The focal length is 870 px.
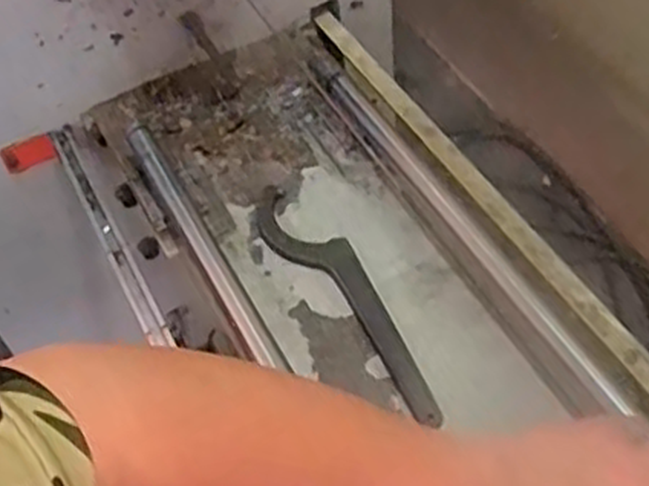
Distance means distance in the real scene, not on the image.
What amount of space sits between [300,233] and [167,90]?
0.28 m

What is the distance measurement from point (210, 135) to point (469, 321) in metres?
0.39

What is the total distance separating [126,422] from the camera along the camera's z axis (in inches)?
12.66

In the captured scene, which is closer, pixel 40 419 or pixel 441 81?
pixel 40 419

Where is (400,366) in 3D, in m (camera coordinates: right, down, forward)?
(0.070, 0.115, 0.806)

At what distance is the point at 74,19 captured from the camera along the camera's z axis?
0.96 m

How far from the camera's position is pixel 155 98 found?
1.05 metres

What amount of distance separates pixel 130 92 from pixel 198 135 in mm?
122

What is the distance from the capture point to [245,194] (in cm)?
95.5

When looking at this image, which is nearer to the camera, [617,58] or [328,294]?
[328,294]

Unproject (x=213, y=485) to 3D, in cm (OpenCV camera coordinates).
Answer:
(-4.4, 9.7, 34.6)

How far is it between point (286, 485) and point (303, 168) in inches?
24.84

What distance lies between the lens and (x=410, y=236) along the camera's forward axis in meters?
0.89

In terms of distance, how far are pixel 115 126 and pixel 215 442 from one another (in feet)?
2.46

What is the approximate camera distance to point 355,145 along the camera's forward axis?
968 millimetres

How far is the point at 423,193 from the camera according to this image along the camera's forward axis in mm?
932

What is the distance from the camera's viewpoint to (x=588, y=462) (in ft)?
1.45

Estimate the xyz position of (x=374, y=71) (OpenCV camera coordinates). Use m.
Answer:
(0.062, -0.213, 1.073)

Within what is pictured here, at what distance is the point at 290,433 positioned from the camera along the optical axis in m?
0.36

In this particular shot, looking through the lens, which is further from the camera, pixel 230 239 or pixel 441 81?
pixel 441 81

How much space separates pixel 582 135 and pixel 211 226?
98.8cm

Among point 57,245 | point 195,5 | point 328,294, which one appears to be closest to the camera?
point 328,294

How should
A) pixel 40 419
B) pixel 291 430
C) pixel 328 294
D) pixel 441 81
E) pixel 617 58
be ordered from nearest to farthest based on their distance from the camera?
pixel 40 419
pixel 291 430
pixel 328 294
pixel 617 58
pixel 441 81
